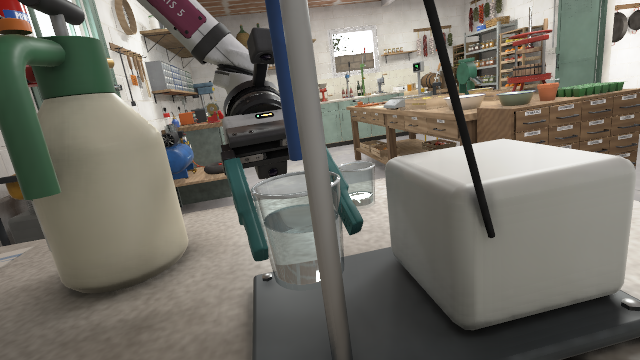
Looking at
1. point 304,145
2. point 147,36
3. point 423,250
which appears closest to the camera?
point 304,145

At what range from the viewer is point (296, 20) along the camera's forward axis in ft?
0.456

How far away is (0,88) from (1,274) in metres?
0.318

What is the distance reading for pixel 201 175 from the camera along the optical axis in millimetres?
3267

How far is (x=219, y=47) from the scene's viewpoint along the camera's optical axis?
1.259 ft

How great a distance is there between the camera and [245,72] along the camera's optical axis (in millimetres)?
389

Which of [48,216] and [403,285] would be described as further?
[48,216]

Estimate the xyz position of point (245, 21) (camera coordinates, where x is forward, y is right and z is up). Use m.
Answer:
(6.132, -1.379, 2.935)

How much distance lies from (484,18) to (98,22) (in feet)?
21.033

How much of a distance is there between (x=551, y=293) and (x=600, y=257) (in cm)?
3.9

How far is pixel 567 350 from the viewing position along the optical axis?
193 millimetres

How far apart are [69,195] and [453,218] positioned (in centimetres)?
33.6

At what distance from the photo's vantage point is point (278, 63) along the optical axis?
0.228 m

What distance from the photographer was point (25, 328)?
0.302 meters

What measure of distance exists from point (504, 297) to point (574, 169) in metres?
0.087

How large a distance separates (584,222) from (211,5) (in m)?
6.148

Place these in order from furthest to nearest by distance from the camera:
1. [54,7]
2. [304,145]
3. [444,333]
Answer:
[54,7] > [444,333] > [304,145]

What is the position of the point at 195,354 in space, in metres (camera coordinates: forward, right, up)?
(0.241, -0.091, -0.127)

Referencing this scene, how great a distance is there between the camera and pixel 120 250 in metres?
0.336

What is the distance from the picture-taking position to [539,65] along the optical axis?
2385mm

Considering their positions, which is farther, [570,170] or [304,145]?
[570,170]

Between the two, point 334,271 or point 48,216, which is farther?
point 48,216

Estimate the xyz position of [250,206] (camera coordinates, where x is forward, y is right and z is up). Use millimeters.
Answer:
(266, -56, -21)
